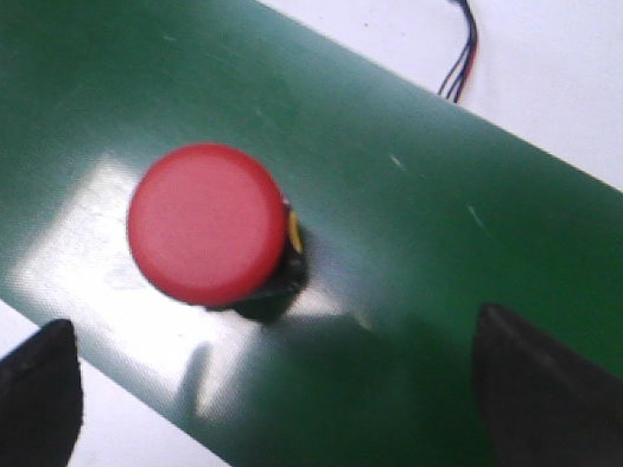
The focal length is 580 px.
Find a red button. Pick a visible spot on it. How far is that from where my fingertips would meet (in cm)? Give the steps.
Where the fingertips would meet: pixel (280, 356), depth: about 11.7 cm
Red button: pixel (207, 211), depth: about 12.0 cm
Ahead = object depth - fingertip depth = 12.0 - 11.7 = 0.3 cm
Right of the fingertips: about -1.5 cm
Down from the fingertips: about -2.9 cm
Distance = sqrt(ahead^2 + right^2 + down^2) = sqrt(0.3^2 + (-1.5)^2 + (-2.9)^2) = 3.3 cm
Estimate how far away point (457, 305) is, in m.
0.195
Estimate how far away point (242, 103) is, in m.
0.218
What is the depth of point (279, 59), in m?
0.222
